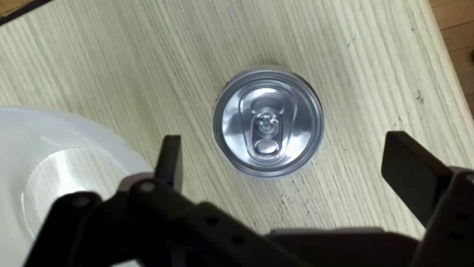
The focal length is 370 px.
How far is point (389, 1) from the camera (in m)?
0.27
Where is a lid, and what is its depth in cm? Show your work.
Pixel: (267, 110)
Endpoints: (213, 122), (322, 122)
Apparent size = 322 - 213 = 109 px
Actual size ≈ 5.3 cm
Depth = focal length · actual size / apparent size = 370 · 5.3 / 109 = 18.0 cm
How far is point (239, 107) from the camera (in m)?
0.18
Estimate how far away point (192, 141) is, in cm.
29.7
